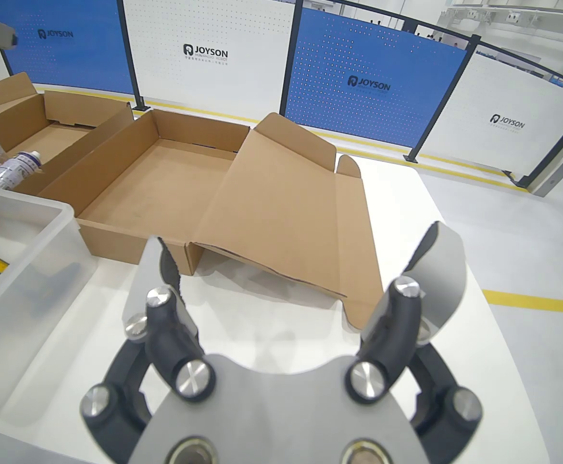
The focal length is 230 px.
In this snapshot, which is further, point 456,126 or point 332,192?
point 456,126

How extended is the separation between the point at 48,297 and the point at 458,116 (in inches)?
118.04

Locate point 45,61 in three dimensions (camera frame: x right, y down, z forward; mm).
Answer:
(-2451, -1763, 2084)

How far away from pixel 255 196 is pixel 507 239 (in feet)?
7.837

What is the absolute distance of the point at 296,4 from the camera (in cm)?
168.1

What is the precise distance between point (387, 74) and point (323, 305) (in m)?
2.412

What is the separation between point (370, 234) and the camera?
1.324 ft

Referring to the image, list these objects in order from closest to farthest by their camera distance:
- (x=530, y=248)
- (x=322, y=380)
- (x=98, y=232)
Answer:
(x=322, y=380) < (x=98, y=232) < (x=530, y=248)

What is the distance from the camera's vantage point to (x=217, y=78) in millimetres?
2141

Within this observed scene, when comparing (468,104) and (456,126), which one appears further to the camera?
(456,126)

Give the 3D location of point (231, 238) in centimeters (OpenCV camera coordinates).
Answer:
(-6.1, 0.8, 28.3)

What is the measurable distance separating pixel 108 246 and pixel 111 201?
0.126 m

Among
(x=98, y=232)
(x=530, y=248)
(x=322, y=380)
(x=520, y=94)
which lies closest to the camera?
(x=322, y=380)

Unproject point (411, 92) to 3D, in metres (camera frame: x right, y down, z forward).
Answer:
(1.216, -1.300, 2.036)

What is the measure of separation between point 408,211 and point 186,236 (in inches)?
16.86

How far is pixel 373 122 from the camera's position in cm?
229.9

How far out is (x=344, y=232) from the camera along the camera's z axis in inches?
15.59

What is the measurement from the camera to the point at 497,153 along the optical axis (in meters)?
2.330

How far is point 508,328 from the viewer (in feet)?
4.091

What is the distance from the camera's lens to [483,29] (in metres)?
2.368

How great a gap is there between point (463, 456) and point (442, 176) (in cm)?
268.3

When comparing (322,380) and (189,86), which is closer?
(322,380)

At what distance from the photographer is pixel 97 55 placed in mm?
2037
